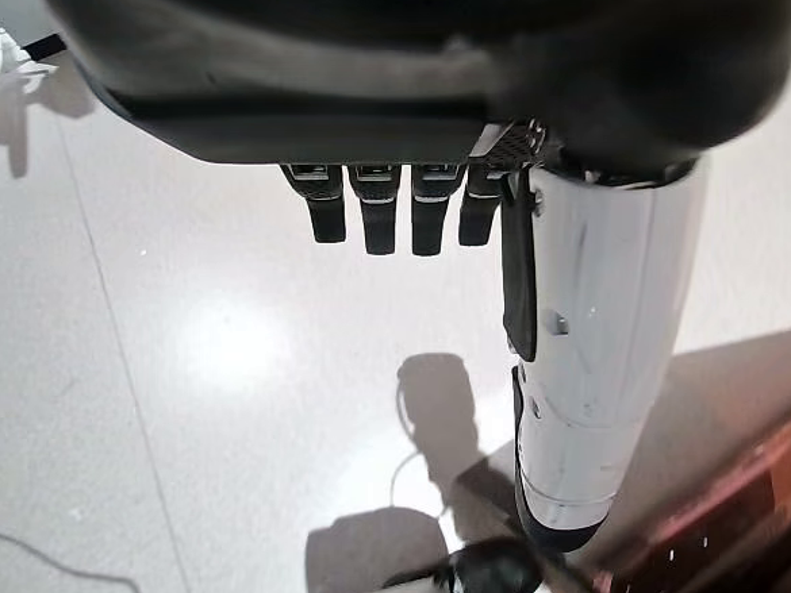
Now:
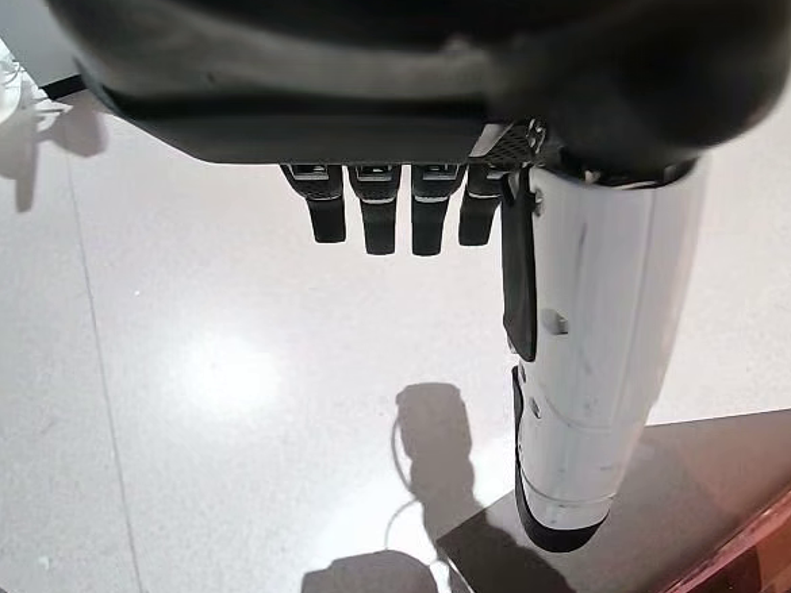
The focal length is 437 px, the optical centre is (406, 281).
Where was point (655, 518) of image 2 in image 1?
[669, 445]
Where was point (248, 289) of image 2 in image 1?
[255, 245]
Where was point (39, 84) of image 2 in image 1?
[21, 44]
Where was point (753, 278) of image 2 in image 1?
[766, 211]
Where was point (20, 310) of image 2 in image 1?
[27, 275]
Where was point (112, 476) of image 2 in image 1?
[136, 430]
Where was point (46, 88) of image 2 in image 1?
[28, 48]
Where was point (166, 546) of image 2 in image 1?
[195, 493]
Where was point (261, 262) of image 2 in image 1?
[266, 218]
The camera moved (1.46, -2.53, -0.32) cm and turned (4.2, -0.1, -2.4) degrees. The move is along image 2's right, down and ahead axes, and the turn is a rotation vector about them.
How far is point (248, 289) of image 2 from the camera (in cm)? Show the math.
Same point in image 1: (255, 245)
Lens distortion: small
Corrected for the turn = (255, 245) rotated by (-4.2, 0.1, 2.4) degrees = (257, 271)
Shift in y = 271 - 289 = -18 px
Pixels from centre = 271 - 281 = -10 px
Depth = (focal length * move down - pixels from centre * move ahead) / shift = (437 * (-2.53) - (-10) * (-0.32)) / (-18) = (-1105.61 - 3.2) / (-18) = -1108.81 / (-18) = 61.6 cm
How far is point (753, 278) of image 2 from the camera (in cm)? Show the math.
Same point in image 1: (766, 211)
Lens distortion: small
Corrected for the turn = (766, 211) rotated by (-4.2, 0.1, 2.4) degrees = (766, 258)
Shift in y = 258 - 278 = -20 px
Pixels from centre = 258 - 281 = -23 px
Depth = (focal length * move down - pixels from centre * move ahead) / shift = (437 * (-2.53) - (-23) * (-0.32)) / (-20) = (-1105.61 - 7.36) / (-20) = -1112.97 / (-20) = 55.6 cm
